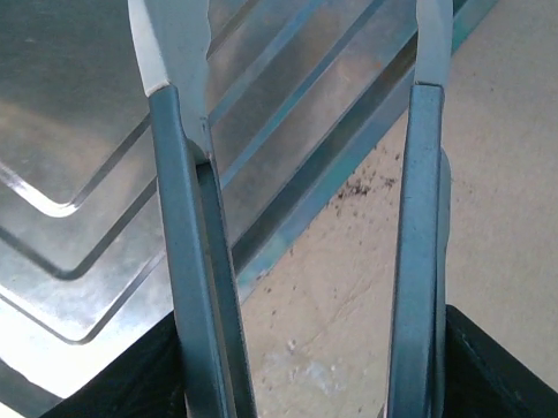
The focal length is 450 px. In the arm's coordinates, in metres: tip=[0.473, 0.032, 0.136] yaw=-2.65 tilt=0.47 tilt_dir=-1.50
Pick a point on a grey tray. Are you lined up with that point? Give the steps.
Grey tray: at (54, 280)
Spot straight below the gripper: (263, 227)
Error right in the picture ≈ -0.096 m
Error up in the picture ≈ -0.020 m
Picture right, in the arm's axes = (cos(yaw), sin(yaw)) = (cos(-2.65), sin(-2.65)) = (-0.882, -0.472)
Picture up, in the arm's axes = (-sin(yaw), cos(yaw)) = (0.472, -0.882)
Move = error right × picture right + error up × picture up = -0.096 × (-0.882, -0.472) + (-0.020) × (0.472, -0.882) = (0.075, 0.063) m
New position = tip + move = (0.473, 0.032) + (0.075, 0.063) = (0.548, 0.095) m
Length of the move = √(0.075² + 0.063²) = 0.098 m
Lined up (within 0.02 m)? 0.098 ≥ 0.02, so no
